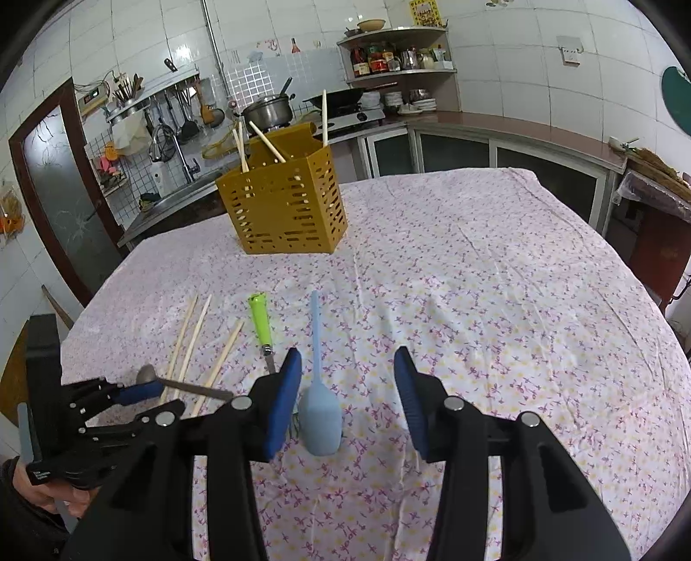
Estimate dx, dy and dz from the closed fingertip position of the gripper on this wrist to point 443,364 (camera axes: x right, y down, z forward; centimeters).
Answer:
(7.6, 2.7, 6.5)

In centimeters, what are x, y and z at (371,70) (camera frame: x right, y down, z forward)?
(16.7, -143.7, 136.0)

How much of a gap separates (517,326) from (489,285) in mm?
58

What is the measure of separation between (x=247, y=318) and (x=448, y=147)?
127.3 centimetres

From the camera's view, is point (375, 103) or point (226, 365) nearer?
point (226, 365)

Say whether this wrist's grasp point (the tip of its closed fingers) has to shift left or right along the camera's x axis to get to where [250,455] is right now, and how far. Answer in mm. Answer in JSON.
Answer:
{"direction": "left", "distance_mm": 30}

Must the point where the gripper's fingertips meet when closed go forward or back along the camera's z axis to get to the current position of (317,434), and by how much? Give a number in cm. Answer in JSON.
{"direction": "forward", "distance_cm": 3.8}

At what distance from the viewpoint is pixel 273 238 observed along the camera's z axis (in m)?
0.364

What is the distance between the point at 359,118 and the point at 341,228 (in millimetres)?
1106

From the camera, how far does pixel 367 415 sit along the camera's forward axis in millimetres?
176

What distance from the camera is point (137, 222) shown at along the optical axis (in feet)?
3.129

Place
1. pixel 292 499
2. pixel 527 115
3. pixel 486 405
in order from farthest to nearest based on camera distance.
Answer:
pixel 527 115, pixel 486 405, pixel 292 499

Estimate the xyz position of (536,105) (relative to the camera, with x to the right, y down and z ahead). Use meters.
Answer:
(1.061, -0.997, 0.933)

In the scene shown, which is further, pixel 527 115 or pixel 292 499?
pixel 527 115

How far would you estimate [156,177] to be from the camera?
1142 mm

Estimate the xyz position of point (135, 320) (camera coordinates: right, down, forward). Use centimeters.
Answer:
(-33.8, 6.0, 32.5)

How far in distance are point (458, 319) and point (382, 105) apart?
1934 mm

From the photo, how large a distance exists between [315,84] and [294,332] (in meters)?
1.790

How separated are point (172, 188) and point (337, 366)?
1.577m

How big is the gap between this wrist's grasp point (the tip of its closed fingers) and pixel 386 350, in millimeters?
96

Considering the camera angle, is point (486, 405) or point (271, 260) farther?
point (271, 260)

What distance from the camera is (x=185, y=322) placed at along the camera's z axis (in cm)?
29.9

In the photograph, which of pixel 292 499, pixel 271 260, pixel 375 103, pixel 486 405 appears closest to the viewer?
pixel 292 499

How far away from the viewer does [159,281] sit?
0.402 metres

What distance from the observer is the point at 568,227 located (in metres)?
0.277

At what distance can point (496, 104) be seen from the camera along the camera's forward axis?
1.162 metres

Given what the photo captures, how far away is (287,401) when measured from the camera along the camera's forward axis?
3.52 inches
